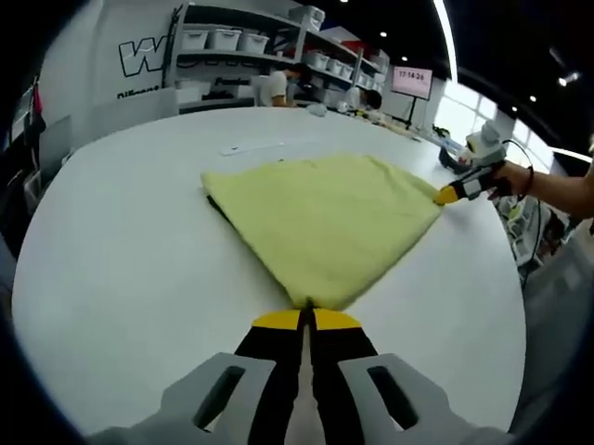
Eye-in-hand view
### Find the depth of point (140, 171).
238 mm

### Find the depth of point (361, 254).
169 mm

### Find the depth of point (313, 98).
2853 mm

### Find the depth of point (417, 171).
466 mm

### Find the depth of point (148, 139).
370 mm

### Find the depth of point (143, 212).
172 mm

